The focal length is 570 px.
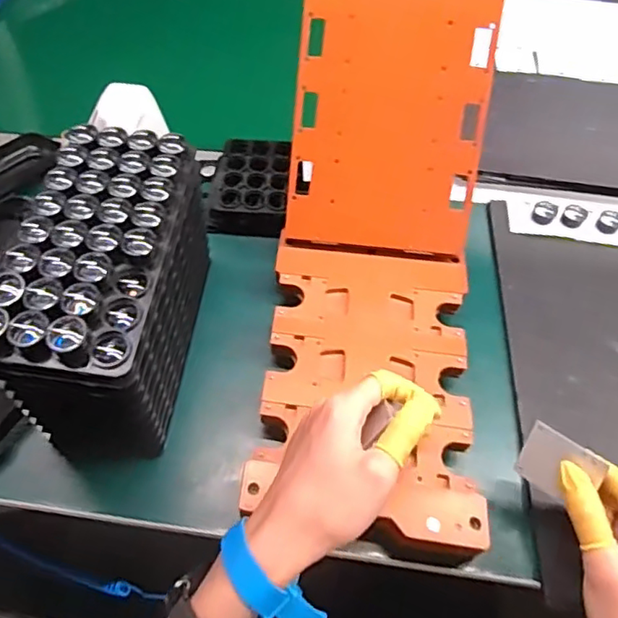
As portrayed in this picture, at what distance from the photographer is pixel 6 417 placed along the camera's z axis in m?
0.438

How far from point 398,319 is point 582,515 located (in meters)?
0.186

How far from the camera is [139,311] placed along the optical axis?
0.348 m

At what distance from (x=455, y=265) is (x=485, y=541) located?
221mm

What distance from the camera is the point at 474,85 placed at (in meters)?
0.461

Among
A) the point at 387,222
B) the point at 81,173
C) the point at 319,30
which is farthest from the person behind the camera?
the point at 387,222

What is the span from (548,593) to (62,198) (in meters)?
0.423

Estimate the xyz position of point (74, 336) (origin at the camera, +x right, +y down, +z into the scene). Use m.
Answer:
(-0.139, 0.013, 0.324)

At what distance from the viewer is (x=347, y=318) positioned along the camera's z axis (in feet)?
1.623

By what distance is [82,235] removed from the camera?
0.358 meters

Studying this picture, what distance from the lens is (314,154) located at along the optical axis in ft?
1.594

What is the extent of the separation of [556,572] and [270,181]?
388mm

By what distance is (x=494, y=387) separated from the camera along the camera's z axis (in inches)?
19.51

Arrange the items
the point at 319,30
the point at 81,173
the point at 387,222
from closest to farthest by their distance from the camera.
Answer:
the point at 81,173, the point at 319,30, the point at 387,222

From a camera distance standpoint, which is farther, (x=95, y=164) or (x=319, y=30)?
(x=319, y=30)

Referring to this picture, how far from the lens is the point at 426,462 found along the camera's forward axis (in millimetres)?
441

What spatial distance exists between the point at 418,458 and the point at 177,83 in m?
0.938

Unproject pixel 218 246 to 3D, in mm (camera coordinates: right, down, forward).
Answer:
(-92, -66, 548)

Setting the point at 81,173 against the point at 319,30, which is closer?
the point at 81,173

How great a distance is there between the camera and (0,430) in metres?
0.437

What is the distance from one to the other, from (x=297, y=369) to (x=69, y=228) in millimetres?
210

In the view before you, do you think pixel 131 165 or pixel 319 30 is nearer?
pixel 131 165

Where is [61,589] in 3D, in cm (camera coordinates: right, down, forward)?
(-44.4, 48.2, 104.3)
